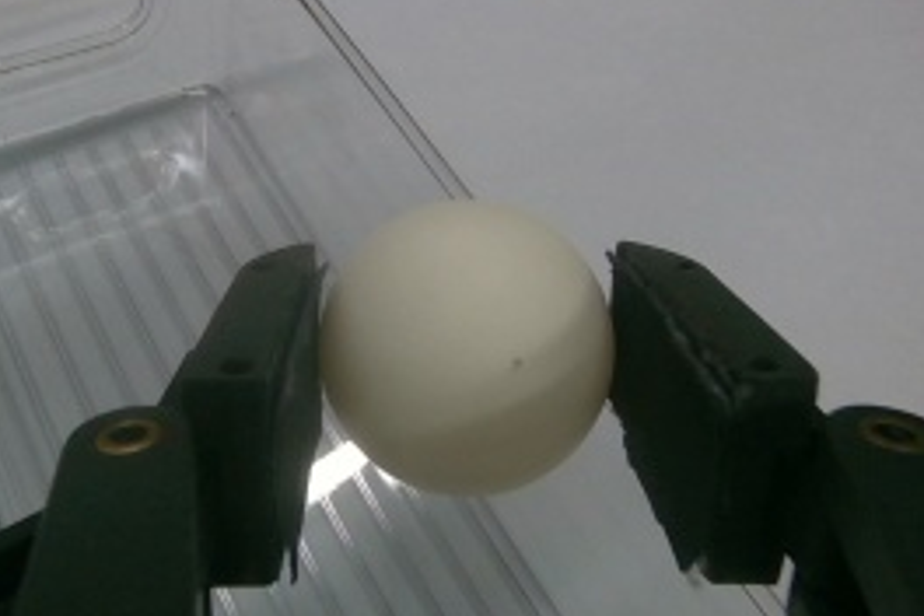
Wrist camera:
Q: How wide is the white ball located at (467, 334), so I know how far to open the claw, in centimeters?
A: 3.5
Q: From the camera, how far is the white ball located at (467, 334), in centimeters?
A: 8.6
